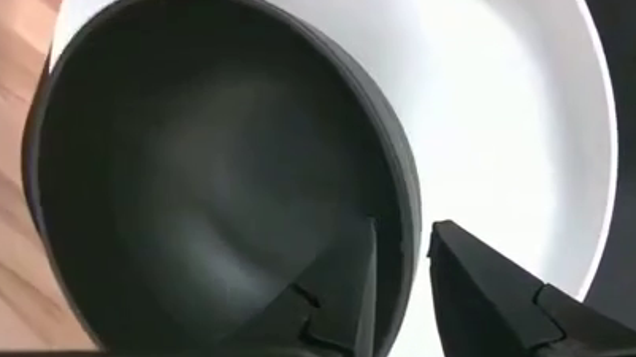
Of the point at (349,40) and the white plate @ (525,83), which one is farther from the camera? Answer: The point at (349,40)
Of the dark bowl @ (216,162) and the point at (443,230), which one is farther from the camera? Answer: The dark bowl @ (216,162)
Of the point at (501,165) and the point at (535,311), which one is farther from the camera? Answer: The point at (501,165)
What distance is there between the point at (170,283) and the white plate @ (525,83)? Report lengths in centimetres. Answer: Approximately 16.4 cm
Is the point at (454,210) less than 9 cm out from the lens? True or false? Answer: False
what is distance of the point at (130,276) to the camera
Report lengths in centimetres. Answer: Approximately 21.5 cm
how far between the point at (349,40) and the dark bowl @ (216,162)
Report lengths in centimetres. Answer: Approximately 7.7 cm
